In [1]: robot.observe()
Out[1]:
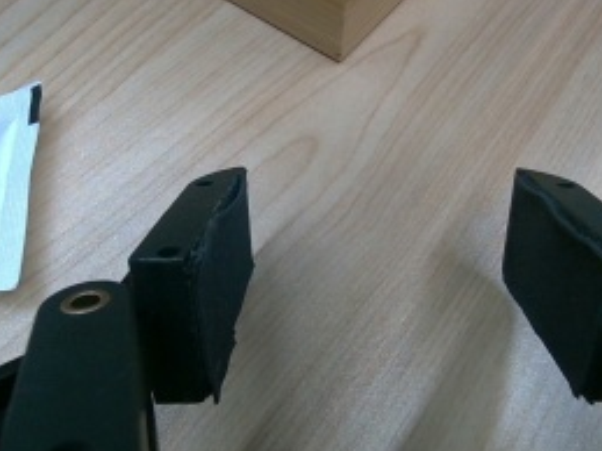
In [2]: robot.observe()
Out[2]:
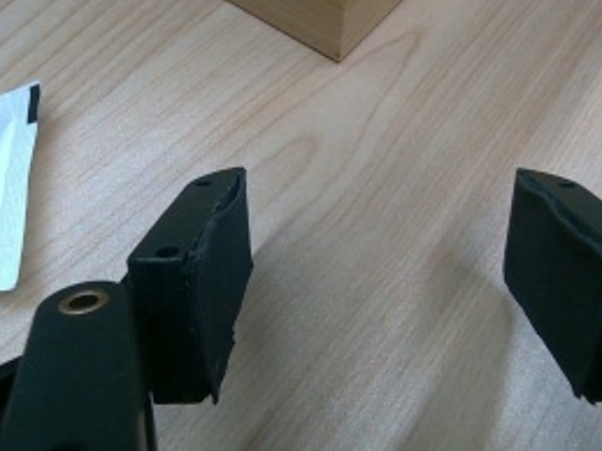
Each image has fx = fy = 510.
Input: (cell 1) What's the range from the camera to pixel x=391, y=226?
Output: About 11.3 cm.
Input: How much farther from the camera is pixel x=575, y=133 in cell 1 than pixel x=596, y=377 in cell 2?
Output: 6.0 cm.
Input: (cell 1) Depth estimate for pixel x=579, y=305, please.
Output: About 7.0 cm.
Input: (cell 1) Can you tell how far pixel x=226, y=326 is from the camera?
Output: About 8.2 cm.
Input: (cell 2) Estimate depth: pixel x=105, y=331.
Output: About 6.4 cm.
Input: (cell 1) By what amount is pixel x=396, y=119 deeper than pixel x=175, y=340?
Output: About 5.5 cm.
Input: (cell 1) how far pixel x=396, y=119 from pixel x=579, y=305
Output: About 7.0 cm.
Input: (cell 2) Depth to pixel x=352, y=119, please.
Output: About 12.6 cm.
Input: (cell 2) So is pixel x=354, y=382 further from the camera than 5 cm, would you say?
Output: Yes.
